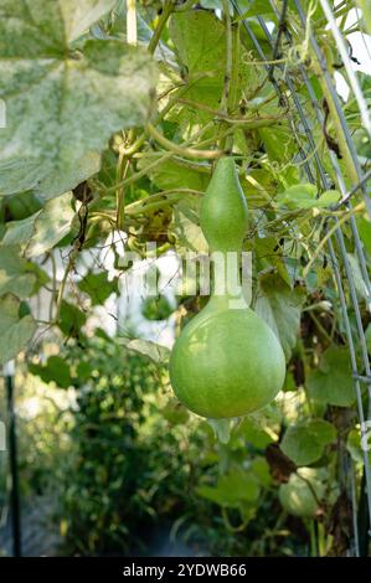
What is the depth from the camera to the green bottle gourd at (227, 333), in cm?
54.9
